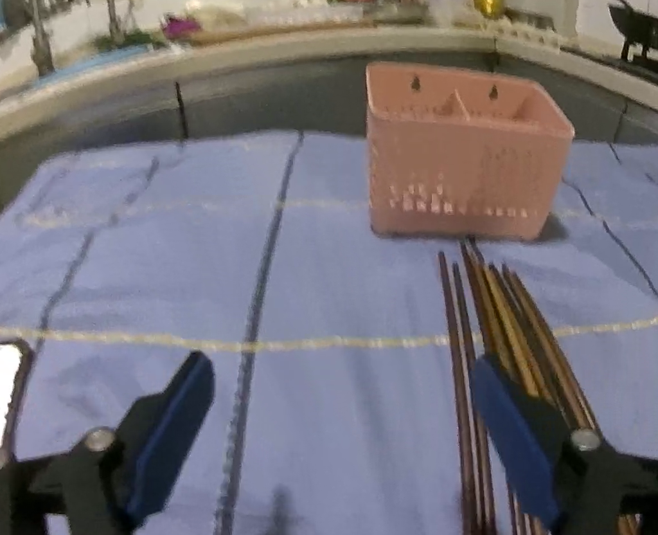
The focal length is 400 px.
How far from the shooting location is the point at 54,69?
27.51 inches

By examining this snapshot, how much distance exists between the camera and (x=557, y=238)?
31.5cm

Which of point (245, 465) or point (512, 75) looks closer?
point (245, 465)

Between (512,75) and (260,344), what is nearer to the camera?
(260,344)

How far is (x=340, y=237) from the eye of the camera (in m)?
0.319

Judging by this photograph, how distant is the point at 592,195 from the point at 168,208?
46.2 centimetres

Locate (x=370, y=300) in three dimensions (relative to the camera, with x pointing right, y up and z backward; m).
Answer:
(0.028, -0.022, -0.267)

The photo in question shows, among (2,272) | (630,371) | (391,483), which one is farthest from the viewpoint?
(2,272)

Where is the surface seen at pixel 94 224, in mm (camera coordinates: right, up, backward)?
(-226, 40, -332)

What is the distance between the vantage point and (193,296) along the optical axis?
26.6cm

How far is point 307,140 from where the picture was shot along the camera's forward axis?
485 millimetres

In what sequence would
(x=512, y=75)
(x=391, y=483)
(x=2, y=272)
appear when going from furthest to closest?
(x=512, y=75) > (x=2, y=272) > (x=391, y=483)

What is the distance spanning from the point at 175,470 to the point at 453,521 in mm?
143

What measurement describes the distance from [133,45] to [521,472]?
1.046 metres

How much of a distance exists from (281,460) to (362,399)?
5.6 centimetres

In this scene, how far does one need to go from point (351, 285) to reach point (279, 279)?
5.1cm

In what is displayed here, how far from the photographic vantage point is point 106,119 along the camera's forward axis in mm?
549

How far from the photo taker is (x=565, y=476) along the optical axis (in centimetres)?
6.3

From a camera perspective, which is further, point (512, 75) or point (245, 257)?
point (512, 75)

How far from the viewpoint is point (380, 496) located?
0.549 ft

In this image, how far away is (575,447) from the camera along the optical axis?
66 mm

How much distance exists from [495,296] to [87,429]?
0.278 m

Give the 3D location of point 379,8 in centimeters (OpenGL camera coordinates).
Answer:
(12.0, 64.2, -82.6)
